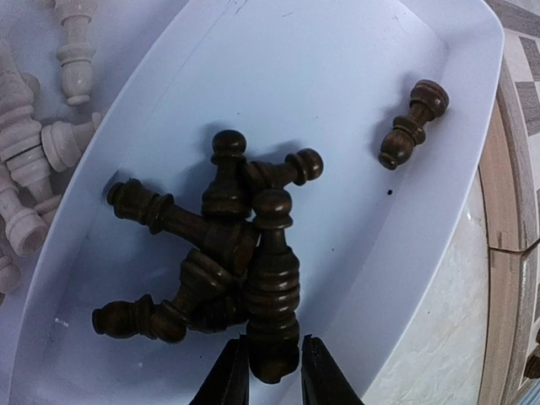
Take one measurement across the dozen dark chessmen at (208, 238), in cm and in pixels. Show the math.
True size ≈ 6.3 cm
Edges: (196, 330), (222, 131)
Apparent size = √((222 - 196)² + (330 - 131)²) = 201 px
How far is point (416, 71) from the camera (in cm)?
11.8
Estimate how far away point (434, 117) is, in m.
0.11
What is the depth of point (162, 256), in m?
0.10
